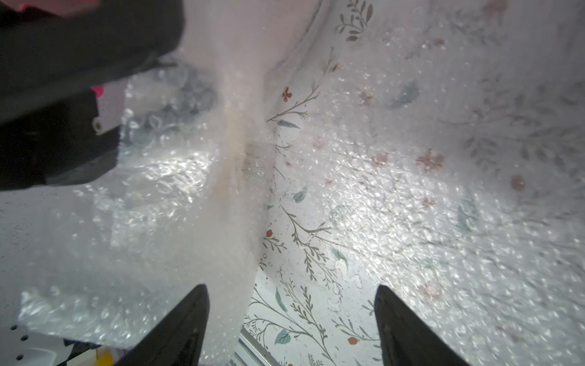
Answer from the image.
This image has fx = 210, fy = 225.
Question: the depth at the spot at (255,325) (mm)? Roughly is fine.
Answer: Around 296 millimeters.

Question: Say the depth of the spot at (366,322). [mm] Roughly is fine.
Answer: Around 203 millimeters.

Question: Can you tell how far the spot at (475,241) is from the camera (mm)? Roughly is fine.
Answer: Around 148 millimeters.

